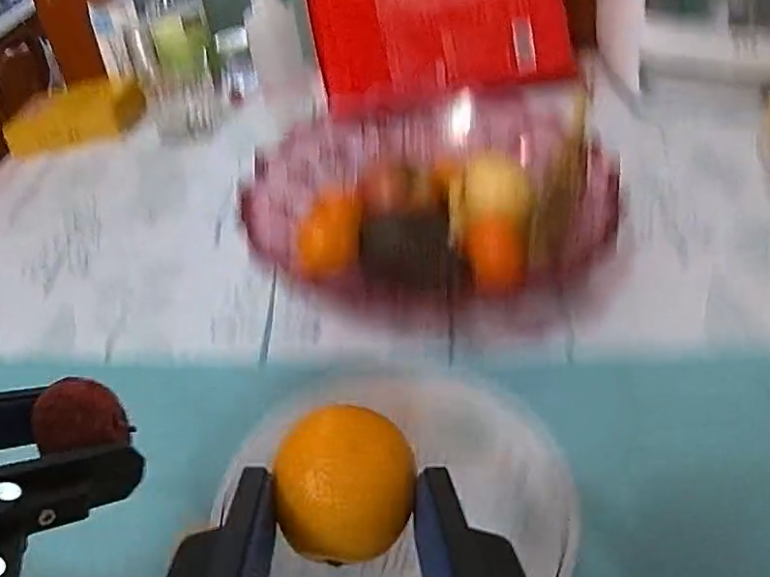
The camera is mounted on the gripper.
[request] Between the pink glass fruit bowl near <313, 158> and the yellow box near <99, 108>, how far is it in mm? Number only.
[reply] 355
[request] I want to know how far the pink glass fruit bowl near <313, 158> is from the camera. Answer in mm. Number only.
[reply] 477
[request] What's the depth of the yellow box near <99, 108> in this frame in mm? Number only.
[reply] 653
